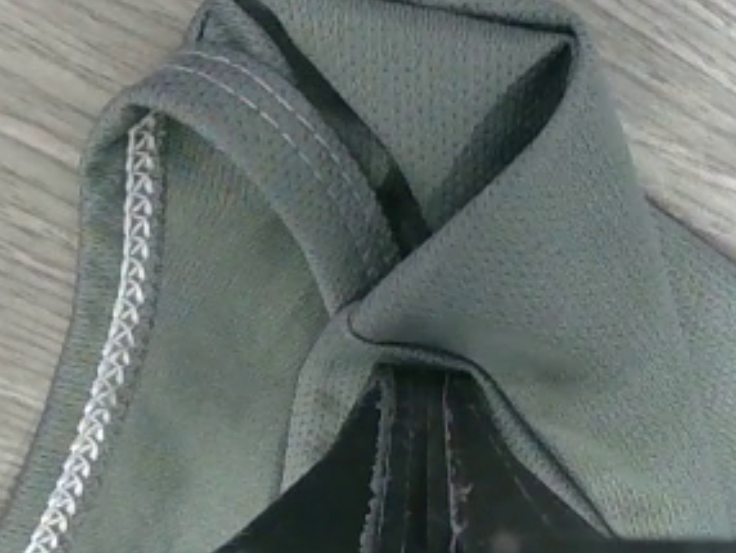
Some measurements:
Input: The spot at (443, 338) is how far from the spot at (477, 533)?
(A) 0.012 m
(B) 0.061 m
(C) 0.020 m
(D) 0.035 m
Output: B
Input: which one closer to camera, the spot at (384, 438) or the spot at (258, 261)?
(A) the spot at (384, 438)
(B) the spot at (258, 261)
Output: A
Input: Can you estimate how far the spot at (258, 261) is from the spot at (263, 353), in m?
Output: 0.015 m
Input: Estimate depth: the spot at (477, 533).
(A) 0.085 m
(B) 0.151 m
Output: A
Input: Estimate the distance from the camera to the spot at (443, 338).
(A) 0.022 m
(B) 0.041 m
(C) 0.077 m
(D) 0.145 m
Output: D
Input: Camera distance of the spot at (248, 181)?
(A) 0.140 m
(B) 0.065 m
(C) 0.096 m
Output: A
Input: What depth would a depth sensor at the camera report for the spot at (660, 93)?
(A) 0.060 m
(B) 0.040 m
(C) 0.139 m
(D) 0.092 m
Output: C
